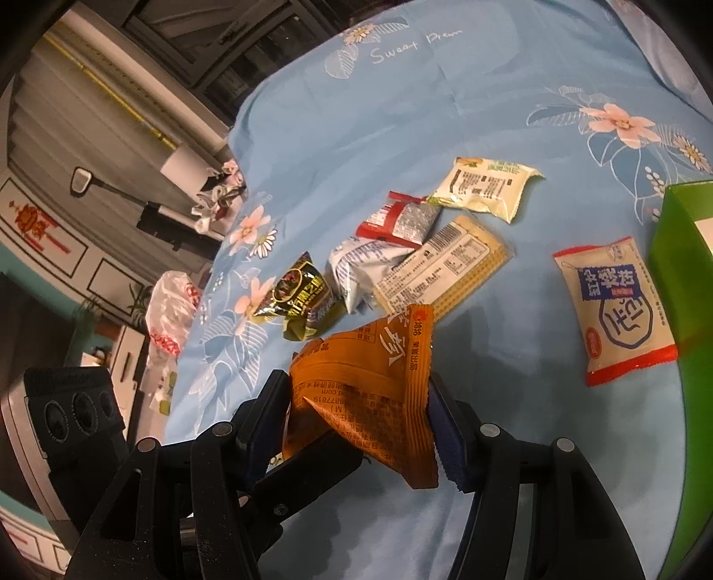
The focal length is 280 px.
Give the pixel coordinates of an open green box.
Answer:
(682,268)

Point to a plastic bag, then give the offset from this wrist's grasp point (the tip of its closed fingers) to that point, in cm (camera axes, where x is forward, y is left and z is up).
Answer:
[172, 308], offset (56.4, 54.9, 2.5)

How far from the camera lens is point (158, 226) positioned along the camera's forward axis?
40.35 inches

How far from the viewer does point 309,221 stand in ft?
1.16

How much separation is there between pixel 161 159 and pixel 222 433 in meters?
1.45

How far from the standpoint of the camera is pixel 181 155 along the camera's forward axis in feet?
2.65

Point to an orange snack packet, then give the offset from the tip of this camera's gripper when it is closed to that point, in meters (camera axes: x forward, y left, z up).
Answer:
[370,384], offset (-0.032, -0.005, 0.008)

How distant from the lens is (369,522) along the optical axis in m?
0.14

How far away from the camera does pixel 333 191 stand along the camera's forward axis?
13.79 inches

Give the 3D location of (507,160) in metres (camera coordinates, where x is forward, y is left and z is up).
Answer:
(0.217, -0.153, 0.145)

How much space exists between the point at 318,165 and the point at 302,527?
0.50 m

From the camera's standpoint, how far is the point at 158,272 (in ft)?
5.81

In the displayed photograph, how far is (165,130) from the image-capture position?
2.687 feet

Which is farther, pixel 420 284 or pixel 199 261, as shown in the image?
pixel 199 261

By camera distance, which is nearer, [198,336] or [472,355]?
[472,355]

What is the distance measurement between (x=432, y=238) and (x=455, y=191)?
0.05 m

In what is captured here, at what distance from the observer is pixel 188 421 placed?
0.969ft

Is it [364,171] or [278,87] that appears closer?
[364,171]

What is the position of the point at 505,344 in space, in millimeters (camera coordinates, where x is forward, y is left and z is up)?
(154, -95, -25)

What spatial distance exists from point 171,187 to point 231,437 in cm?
153.1
